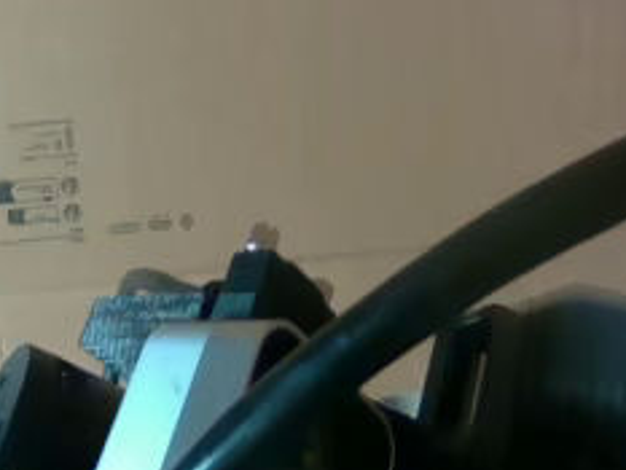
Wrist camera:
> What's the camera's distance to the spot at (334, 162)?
85.9 cm
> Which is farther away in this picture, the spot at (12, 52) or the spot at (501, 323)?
The spot at (12, 52)
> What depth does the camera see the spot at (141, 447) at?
12.7 cm
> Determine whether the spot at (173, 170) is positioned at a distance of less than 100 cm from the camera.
Yep
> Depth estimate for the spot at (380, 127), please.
86.0 cm
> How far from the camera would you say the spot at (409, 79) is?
85.3 cm
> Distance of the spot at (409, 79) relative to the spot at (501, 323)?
70.1 cm
